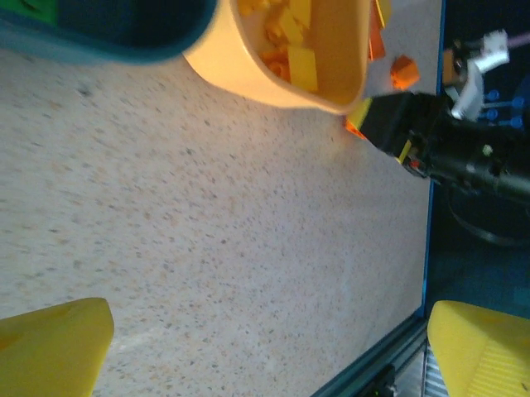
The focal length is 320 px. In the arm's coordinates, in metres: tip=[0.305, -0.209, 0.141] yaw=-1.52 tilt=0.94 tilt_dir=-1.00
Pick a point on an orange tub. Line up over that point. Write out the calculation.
Orange tub: at (248, 74)
Where the gripper would land: (90, 250)
Offset right in the image ≈ 0.065 m
Offset up in the image ≈ 0.099 m
Image right, in the arm's axes = (cos(yaw), sin(yaw)) = (cos(-1.52), sin(-1.52)) = (0.051, -0.999)
Image up, in the arm's axes = (-sin(yaw), cos(yaw)) = (0.999, 0.051)
Move = offset right × image right + offset up × image up = 0.065 × (0.051, -0.999) + 0.099 × (0.999, 0.051) = (0.102, -0.060) m
Goal = tip + move = (0.305, -0.209) + (0.102, -0.060) = (0.407, -0.269) m
Distance to move = √(0.102² + (-0.060)²) = 0.118 m
Lined up before the move (within 0.02 m)? 0.118 ≥ 0.02, so no
